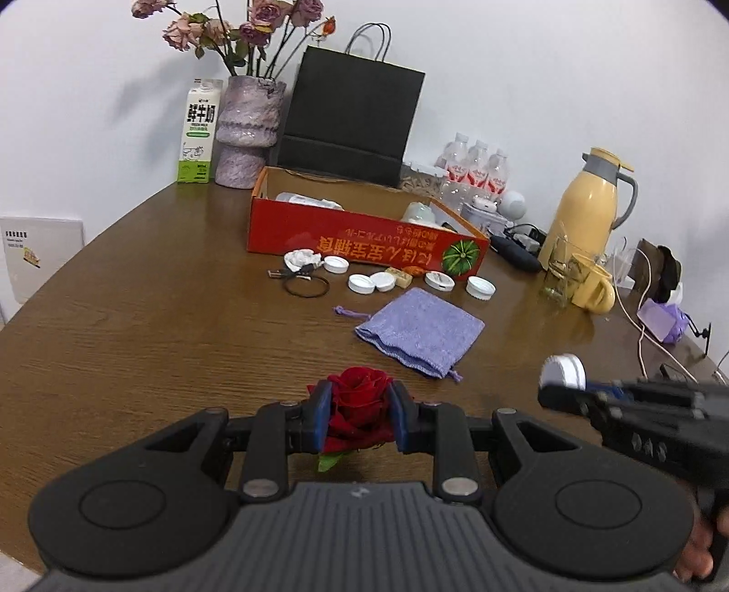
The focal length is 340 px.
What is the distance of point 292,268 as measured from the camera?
378 mm

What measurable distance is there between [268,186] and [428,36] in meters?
0.54

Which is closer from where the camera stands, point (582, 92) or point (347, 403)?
point (347, 403)

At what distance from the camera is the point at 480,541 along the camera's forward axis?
4.3cm

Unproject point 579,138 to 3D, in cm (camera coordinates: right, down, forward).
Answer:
(64.9, -49.6, 77.4)

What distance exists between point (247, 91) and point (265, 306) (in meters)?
0.49

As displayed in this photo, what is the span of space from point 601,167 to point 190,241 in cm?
78.1

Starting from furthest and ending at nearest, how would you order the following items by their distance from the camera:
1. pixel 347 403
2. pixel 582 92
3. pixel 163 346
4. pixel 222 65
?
pixel 582 92, pixel 222 65, pixel 163 346, pixel 347 403

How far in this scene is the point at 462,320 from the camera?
1.212 ft

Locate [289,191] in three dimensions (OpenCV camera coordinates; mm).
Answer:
(-131, -204, 580)

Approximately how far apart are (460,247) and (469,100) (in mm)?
514

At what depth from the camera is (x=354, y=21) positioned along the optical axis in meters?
0.57

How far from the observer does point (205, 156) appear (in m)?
0.62

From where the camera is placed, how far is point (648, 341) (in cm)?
50.6

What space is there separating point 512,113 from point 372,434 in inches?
35.59

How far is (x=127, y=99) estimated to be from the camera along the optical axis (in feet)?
1.88

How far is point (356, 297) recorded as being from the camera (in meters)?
0.36

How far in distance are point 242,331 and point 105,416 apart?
136 millimetres

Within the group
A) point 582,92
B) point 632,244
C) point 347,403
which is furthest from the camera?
point 632,244

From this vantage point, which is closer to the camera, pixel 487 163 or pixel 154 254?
pixel 154 254

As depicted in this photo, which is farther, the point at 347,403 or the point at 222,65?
the point at 222,65

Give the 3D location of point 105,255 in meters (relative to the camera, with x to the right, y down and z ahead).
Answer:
(-0.304, -0.058, 0.316)

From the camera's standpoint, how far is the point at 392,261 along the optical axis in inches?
17.49
